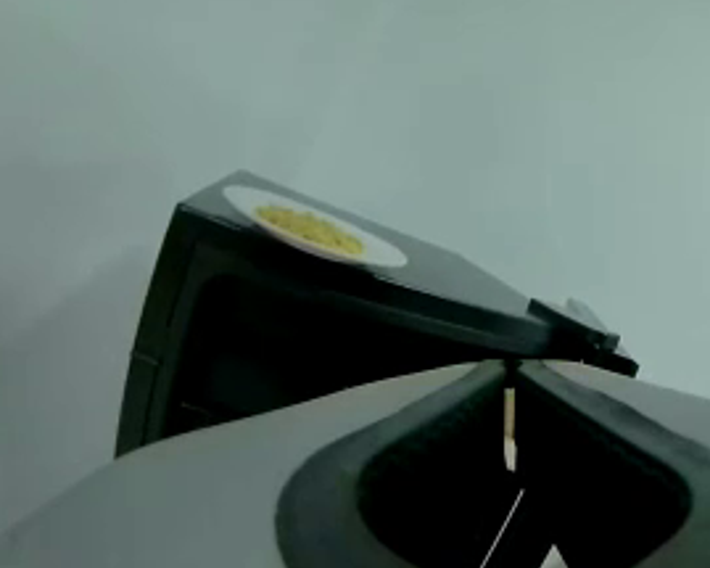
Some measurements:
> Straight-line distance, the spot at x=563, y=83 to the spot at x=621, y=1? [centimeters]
32.0 centimeters
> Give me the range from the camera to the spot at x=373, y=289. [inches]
12.3 inches
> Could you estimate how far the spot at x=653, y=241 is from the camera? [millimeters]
840 millimeters
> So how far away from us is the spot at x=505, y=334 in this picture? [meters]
0.344 meters
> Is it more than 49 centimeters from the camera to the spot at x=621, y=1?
yes
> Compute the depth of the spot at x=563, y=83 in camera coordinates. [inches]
32.2 inches
